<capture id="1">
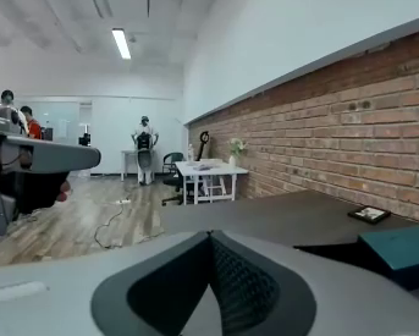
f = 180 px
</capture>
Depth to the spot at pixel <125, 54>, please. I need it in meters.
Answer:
It's about 3.4 metres away.
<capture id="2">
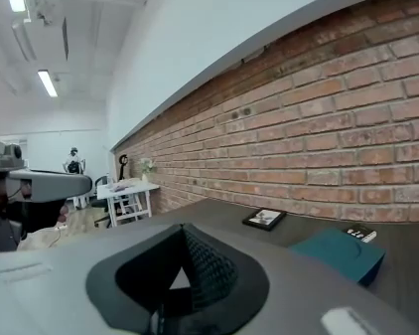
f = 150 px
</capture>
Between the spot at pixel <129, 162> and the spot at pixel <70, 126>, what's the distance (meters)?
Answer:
The distance is about 2.5 metres.
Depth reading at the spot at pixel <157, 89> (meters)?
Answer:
About 1.0 metres from the camera.
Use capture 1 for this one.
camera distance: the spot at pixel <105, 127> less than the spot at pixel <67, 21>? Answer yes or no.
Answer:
no
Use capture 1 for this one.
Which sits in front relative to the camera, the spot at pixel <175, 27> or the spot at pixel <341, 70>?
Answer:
The spot at pixel <341, 70> is in front.
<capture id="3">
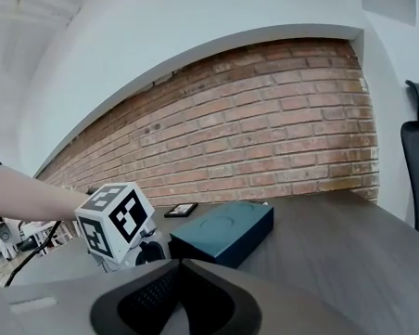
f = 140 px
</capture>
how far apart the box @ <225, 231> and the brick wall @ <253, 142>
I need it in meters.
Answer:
Approximately 0.4 metres.
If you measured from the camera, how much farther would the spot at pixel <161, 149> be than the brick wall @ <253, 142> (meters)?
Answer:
About 0.1 metres further away.
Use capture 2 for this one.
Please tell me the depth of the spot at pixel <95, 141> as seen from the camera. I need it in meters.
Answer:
Estimated at 3.3 metres.
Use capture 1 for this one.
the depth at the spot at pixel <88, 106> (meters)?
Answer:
Looks like 3.8 metres.
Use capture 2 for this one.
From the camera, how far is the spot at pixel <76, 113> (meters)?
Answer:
Maybe 2.9 metres.
